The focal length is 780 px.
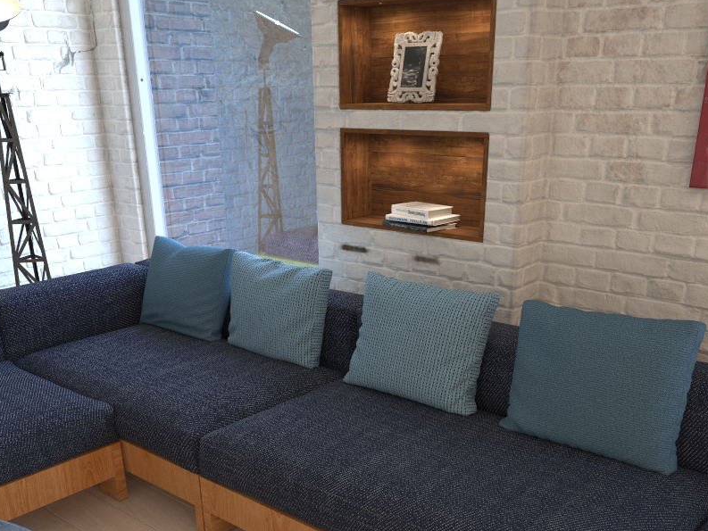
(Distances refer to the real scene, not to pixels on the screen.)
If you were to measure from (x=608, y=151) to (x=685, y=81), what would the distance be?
0.99 ft

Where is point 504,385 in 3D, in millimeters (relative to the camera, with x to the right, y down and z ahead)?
(499, 391, 2555)

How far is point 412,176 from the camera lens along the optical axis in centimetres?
328

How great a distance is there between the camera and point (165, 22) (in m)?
4.27

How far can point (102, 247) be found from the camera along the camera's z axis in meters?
4.70

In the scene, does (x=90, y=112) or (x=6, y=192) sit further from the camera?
(x=90, y=112)

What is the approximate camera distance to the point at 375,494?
6.69 ft

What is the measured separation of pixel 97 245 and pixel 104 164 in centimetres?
46

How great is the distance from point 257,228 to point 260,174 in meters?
0.27

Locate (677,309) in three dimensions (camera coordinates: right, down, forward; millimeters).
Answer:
(1079, 147, 2638)

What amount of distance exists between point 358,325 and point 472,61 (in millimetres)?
1026

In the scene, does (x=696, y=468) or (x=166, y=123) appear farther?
(x=166, y=123)

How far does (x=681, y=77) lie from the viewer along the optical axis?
8.37 feet

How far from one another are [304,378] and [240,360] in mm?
311

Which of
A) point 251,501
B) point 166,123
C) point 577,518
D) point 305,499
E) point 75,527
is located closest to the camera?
point 577,518

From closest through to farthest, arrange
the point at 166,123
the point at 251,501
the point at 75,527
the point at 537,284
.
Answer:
the point at 251,501 → the point at 75,527 → the point at 537,284 → the point at 166,123

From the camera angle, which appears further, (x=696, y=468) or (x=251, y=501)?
(x=251, y=501)

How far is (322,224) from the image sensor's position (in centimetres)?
341

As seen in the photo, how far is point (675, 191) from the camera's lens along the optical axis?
8.53ft

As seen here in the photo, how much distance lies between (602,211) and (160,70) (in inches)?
102

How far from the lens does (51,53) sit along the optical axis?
14.4 feet

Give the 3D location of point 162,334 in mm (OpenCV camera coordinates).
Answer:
(-852, 302, 3464)

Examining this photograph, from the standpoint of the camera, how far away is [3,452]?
2441 millimetres
